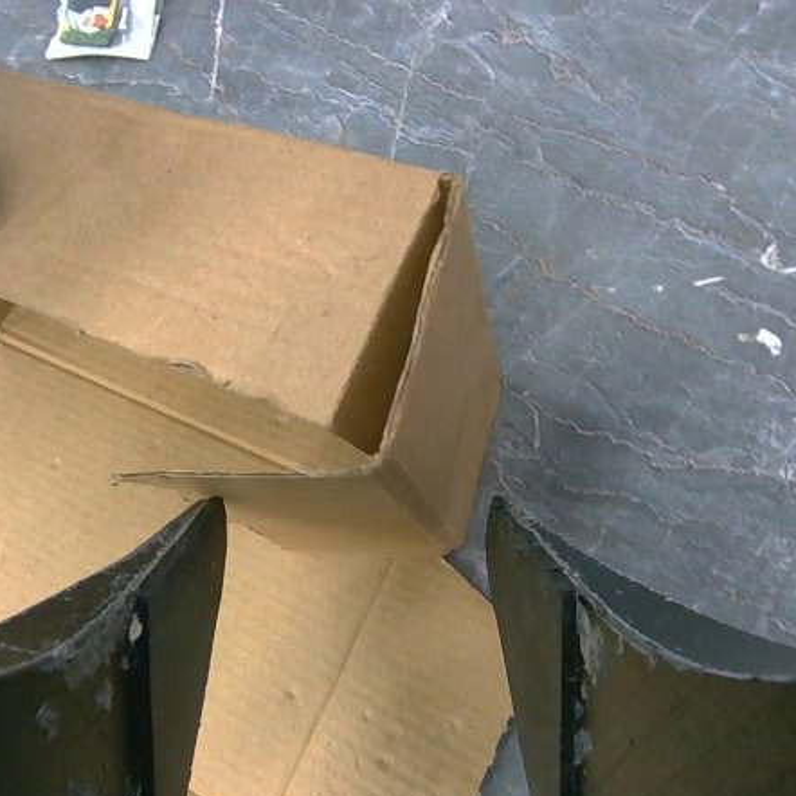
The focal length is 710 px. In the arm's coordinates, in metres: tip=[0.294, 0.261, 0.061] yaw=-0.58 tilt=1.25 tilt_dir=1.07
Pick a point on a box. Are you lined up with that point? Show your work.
Box: pixel (206, 307)
Spot straight below the gripper: (353, 519)
Gap right in the image ≈ -0.017 m
Gap up in the image ≈ 0.031 m
Image right, in the arm's axes = (cos(yaw), sin(yaw)) = (cos(-0.58), sin(-0.58)) = (0.836, -0.548)
Image up, in the arm's axes = (-sin(yaw), cos(yaw)) = (0.548, 0.836)
Move = gap right * image right + gap up * image up = -0.017 * (0.836, -0.548) + 0.031 * (0.548, 0.836) = (0.003, 0.035) m
Goal = tip + move = (0.294, 0.261) + (0.003, 0.035) = (0.297, 0.296) m
Distance to move = sqrt(0.003^2 + 0.035^2) = 0.035 m
Lined up (within 0.02 m)? 0.035 >= 0.02, so no
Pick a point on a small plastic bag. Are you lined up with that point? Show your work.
Small plastic bag: pixel (92, 27)
Spot straight below the gripper: (353, 519)
Gap right in the image ≈ -0.116 m
Gap up in the image ≈ 0.221 m
Image right, in the arm's axes = (cos(yaw), sin(yaw)) = (cos(-0.58), sin(-0.58)) = (0.836, -0.548)
Image up, in the arm's axes = (-sin(yaw), cos(yaw)) = (0.548, 0.836)
Move = gap right * image right + gap up * image up = -0.116 * (0.836, -0.548) + 0.221 * (0.548, 0.836) = (0.024, 0.248) m
Goal = tip + move = (0.294, 0.261) + (0.024, 0.248) = (0.318, 0.509) m
Distance to move = sqrt(0.024^2 + 0.248^2) = 0.249 m
Lined up (within 0.02 m)? 0.249 >= 0.02, so no
